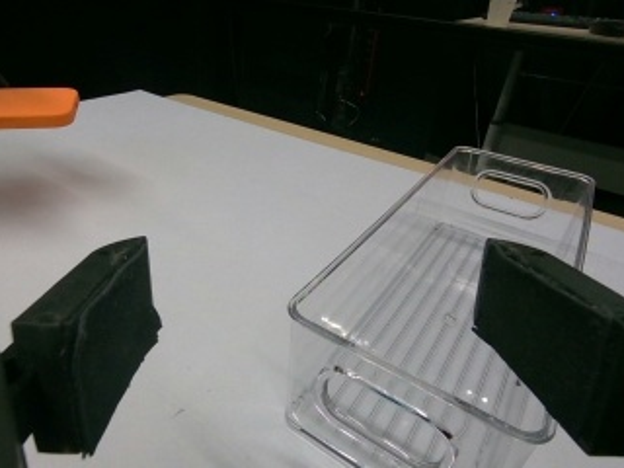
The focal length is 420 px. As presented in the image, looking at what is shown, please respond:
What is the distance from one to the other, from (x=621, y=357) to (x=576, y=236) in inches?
9.09

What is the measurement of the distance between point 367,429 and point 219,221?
0.224 m

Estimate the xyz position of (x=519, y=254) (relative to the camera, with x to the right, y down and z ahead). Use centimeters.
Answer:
(4.3, 0.4, 9.3)

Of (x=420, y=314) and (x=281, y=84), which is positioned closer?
(x=420, y=314)

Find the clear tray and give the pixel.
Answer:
(451, 293)

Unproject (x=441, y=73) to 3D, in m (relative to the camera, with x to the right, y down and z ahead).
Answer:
(0.500, -0.626, 1.687)

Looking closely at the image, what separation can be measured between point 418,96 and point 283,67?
573mm

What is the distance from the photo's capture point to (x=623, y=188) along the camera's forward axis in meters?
1.507

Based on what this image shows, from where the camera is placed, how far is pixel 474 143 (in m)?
1.852

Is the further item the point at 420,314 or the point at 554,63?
the point at 554,63

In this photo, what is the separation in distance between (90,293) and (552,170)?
342 mm

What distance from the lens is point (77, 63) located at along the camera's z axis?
45.43 inches

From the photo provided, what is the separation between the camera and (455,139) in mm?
1874

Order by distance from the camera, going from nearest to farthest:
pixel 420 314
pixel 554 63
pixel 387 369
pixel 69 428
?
pixel 69 428 < pixel 387 369 < pixel 420 314 < pixel 554 63

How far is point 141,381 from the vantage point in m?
0.221

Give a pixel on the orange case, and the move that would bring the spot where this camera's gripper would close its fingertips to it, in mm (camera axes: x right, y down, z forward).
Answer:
[12, 106], offset (-241, -112, 207)

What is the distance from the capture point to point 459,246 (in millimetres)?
364

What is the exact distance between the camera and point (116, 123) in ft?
1.800

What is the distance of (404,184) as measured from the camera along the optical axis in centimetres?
46.7
